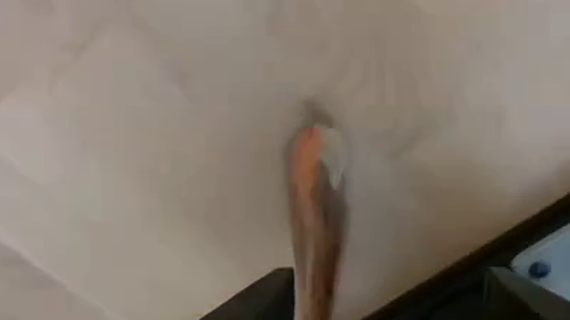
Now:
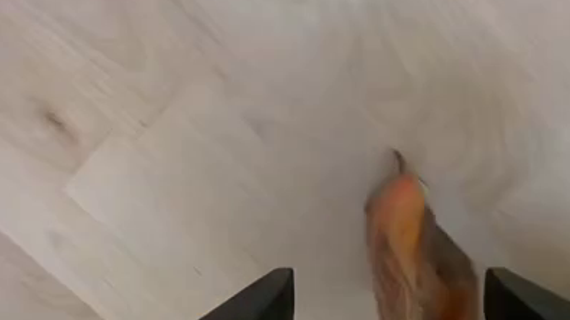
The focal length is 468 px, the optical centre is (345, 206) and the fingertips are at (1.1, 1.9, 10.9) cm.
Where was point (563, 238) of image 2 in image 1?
[469, 185]
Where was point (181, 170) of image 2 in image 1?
[98, 116]
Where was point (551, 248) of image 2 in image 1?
[458, 194]
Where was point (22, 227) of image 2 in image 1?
out of view
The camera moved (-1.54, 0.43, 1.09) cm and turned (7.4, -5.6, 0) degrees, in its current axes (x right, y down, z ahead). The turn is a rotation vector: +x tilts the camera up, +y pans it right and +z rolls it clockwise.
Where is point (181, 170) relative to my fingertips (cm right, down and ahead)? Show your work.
In image 1: (98, 116)
Lens distortion: small
With the camera's turn undone = (98, 116) rotated by (-7.4, 5.6, 0) degrees = (157, 180)
Disparity in x = 157 - 181 = -24 px
Pixels from centre = 157 - 345 = -188 px
Depth = (focal length * move right - pixels from centre * move ahead) / disparity = (468 * (-1.54) - (-188) * 1.09) / (-24) = (-720.72 - (-204.92)) / (-24) = -515.8 / (-24) = 21.5 cm
Right of the camera = (x - centre x) * depth / focal length = (181 - 345) * 21.5 / 468 = -7.5 cm
Down from the camera = (y - centre y) * depth / focal length = (170 - 206) * 21.5 / 468 = -1.7 cm
From the fingertips = (right, down, depth) - fingertips = (-7.5, -1.7, 21.5) - (1.1, 1.9, 10.9) = (-8.6, -3.6, 10.6) cm
Would the fingertips close on that exact spot? no
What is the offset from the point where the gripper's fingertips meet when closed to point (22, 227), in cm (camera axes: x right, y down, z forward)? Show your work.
In image 1: out of view, so can't triangulate
Estimated depth: about 23.3 cm
Right of the camera: about -16.3 cm
Down from the camera: about 1.0 cm
From the fingertips = (right, down, depth) - fingertips = (-16.3, 1.0, 23.3) - (1.1, 1.9, 10.9) = (-17.4, -0.9, 12.4) cm
Would the fingertips close on that exact spot? no
